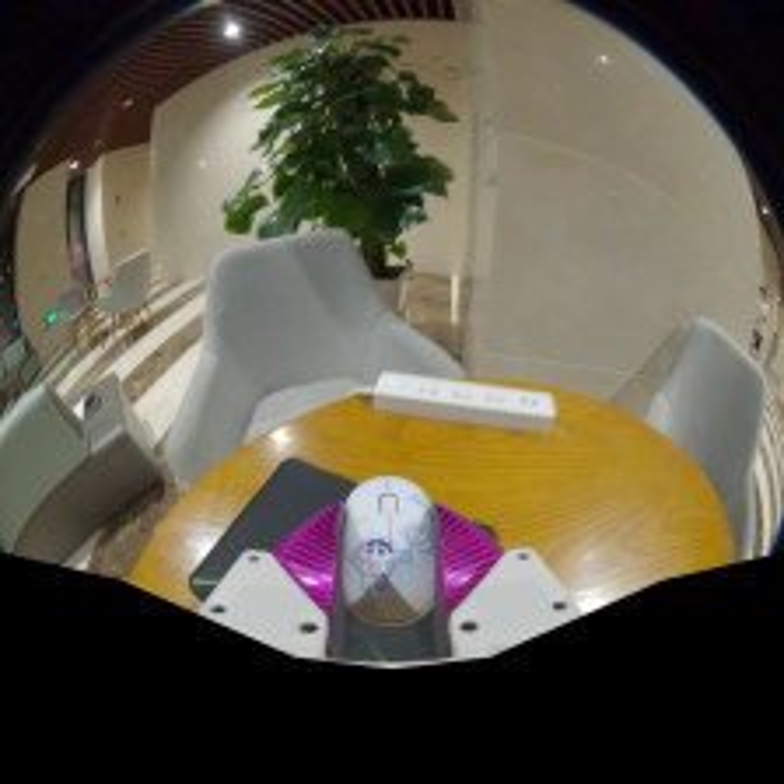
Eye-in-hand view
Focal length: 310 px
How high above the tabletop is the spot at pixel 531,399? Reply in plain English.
It's 0.030 metres up.
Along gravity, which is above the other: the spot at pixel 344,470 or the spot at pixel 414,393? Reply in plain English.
The spot at pixel 414,393 is higher.
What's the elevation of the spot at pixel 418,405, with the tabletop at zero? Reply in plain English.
It's 0.016 metres up.
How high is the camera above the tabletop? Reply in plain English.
It's 0.272 metres up.
